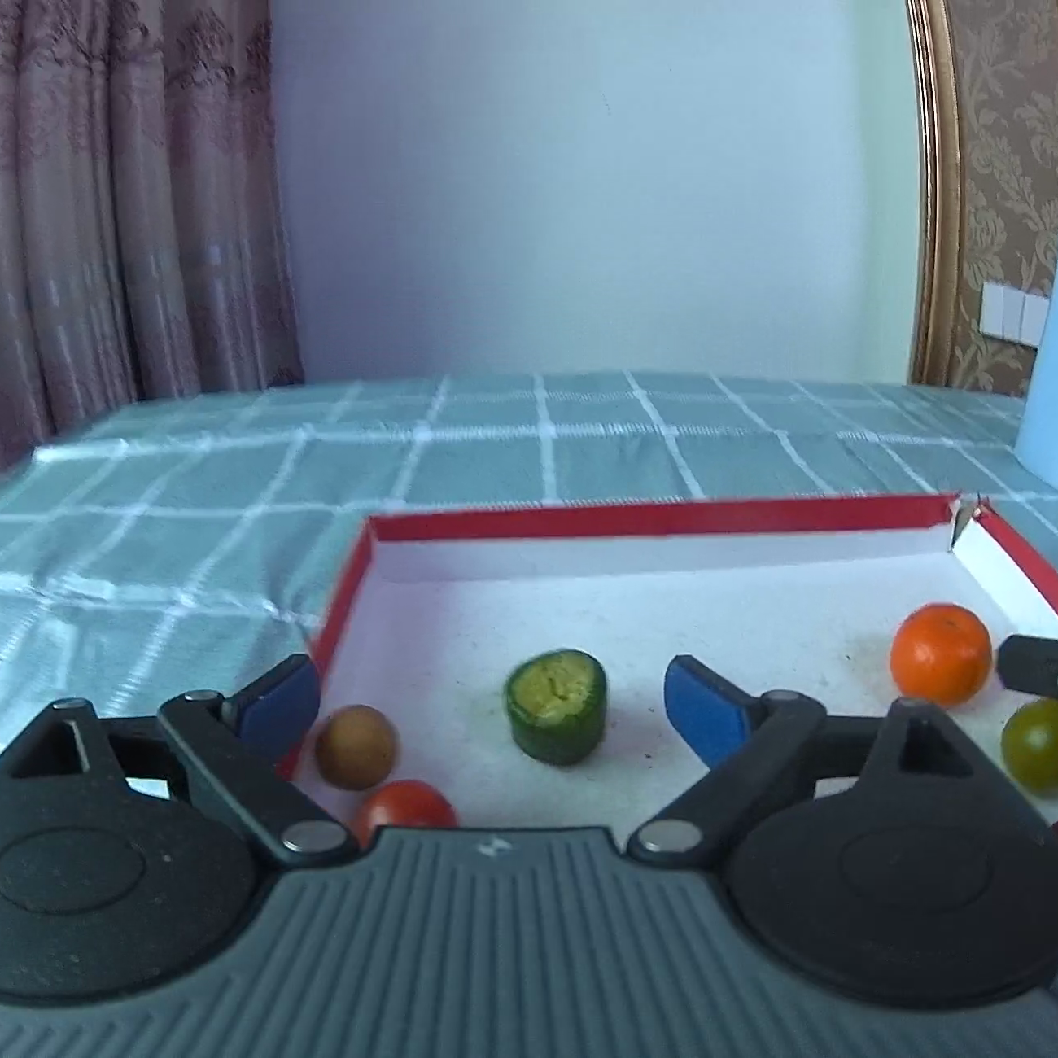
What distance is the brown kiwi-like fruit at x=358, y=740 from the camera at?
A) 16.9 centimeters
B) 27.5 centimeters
A
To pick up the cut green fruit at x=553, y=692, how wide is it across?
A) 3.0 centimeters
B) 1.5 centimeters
A
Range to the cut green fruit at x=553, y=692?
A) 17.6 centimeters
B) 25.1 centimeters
A
